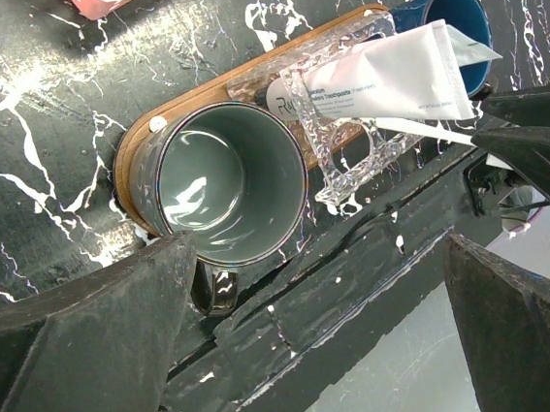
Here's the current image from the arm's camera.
Counting only the direction the gripper points, the grey mug at (218, 166) is ahead of the jaw tips by 12.7 centimetres.
The lateral shift required before the jaws line up with the blue mug at (450, 4) is 10.8 centimetres to the right.
The along-axis distance from the fingertips to the blue mug at (450, 4) works out to 26.1 centimetres.
Relative to the jaws, the side-to-side position of the grey mug at (218, 166) is 7.4 centimetres to the left.
